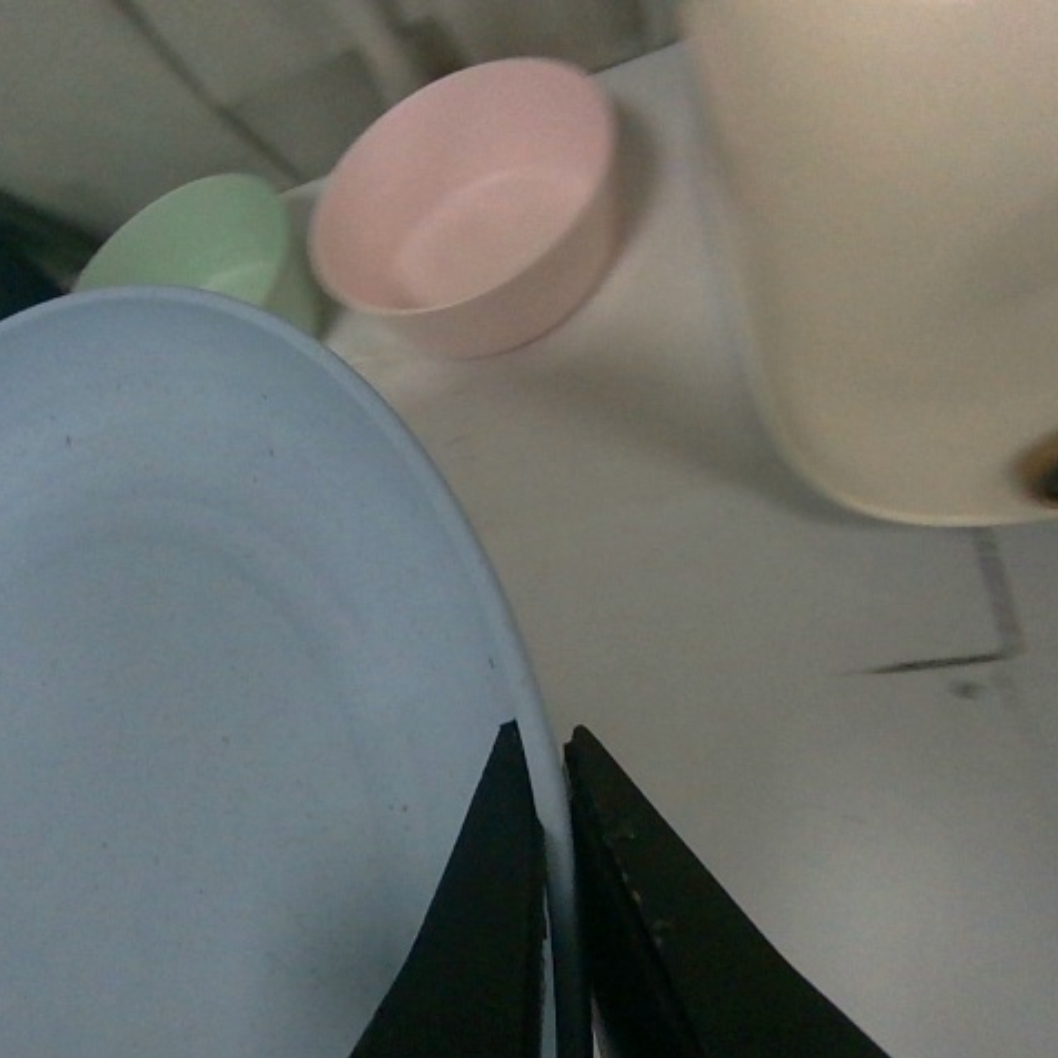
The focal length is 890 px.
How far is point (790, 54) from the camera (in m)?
0.137
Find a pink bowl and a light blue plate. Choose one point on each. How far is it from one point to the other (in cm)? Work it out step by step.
Pink bowl: pixel (463, 221), depth ≈ 37.1 cm
Light blue plate: pixel (127, 667), depth ≈ 15.3 cm
Offset across the image ≈ 17.0 cm
Depth offset = 37.1 - 15.3 = 21.8 cm
Total distance = √(offset across the image² + depth offset²) = √(17.0² + 21.8²) = 27.6 cm
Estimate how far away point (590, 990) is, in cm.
8.3
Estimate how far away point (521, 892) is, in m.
0.072
